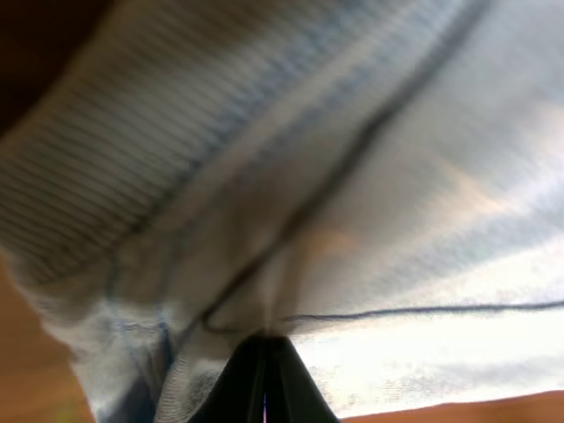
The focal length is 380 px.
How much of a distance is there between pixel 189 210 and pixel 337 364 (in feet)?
0.23

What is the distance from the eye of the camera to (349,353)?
0.12 metres

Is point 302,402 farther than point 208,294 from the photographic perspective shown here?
No

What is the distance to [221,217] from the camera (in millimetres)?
83

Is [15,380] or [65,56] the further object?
[15,380]

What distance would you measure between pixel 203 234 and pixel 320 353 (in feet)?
0.18

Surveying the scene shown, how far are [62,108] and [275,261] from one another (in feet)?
0.18

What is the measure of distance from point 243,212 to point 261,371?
33 millimetres

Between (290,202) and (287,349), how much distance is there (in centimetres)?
3.1

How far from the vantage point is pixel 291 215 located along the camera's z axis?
0.09 m

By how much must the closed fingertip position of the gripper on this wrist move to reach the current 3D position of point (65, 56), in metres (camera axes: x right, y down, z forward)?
(-0.029, -0.058, -0.037)

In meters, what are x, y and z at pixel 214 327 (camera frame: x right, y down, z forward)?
(-0.018, 0.030, 0.100)

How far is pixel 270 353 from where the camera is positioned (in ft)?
0.26

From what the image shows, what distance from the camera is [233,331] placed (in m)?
0.10

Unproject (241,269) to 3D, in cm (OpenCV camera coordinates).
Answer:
(-1.0, 1.4, 9.2)

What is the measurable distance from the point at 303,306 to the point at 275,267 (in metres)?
0.01

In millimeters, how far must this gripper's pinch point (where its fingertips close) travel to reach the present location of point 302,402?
36

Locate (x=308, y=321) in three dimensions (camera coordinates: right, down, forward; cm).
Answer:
(0.7, 2.9, 10.3)

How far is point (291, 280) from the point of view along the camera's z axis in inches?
3.74

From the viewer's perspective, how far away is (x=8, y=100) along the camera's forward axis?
0.199 ft

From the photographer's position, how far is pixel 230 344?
0.10 m

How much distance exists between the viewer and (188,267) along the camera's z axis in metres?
0.09

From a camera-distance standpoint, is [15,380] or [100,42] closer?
[100,42]
